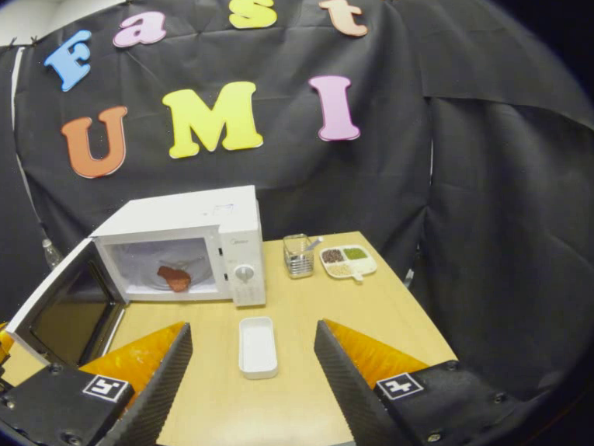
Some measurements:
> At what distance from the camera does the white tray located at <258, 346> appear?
About 0.457 metres.
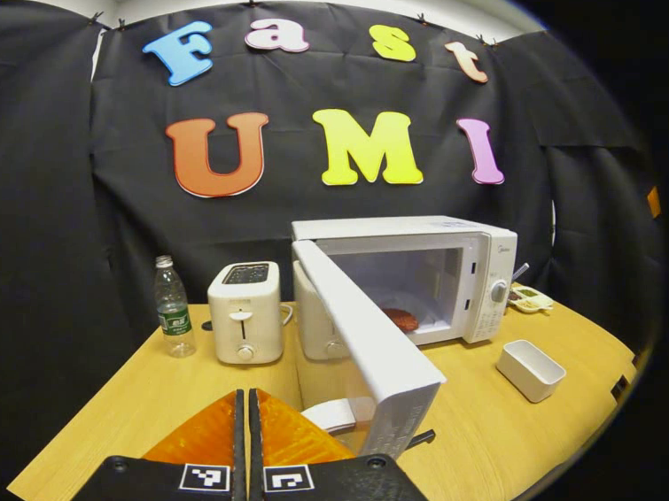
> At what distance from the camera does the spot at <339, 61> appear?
About 0.771 metres.
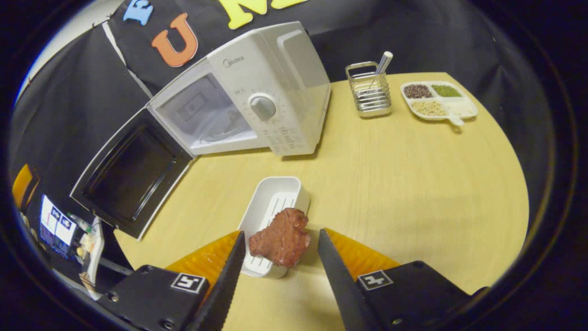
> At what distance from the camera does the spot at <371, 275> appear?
About 0.071 metres.
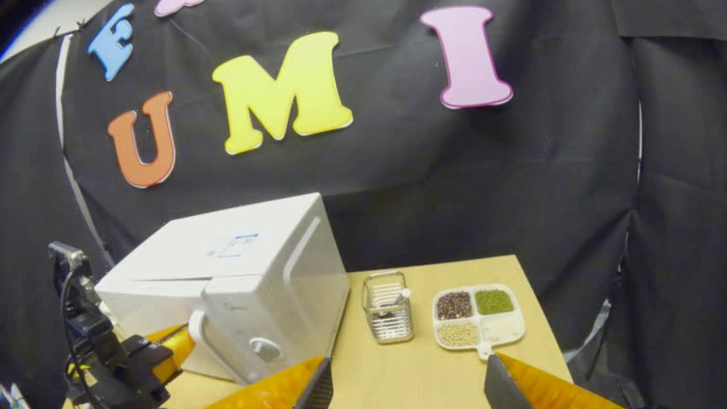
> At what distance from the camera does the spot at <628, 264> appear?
About 0.674 metres.
